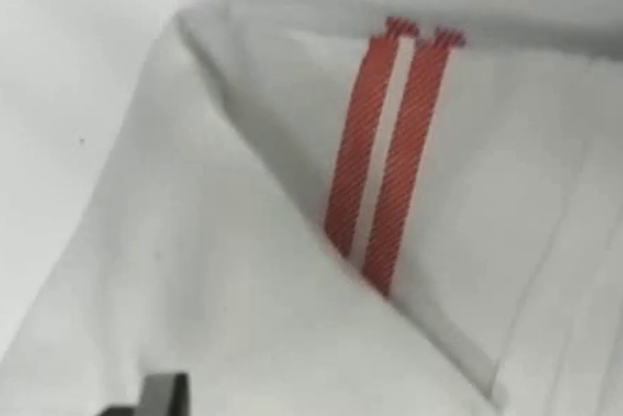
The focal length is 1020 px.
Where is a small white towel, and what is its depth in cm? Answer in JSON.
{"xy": [360, 244], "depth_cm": 31.2}
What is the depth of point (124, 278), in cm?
32.4
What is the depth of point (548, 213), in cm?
30.5
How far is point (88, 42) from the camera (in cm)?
29.5
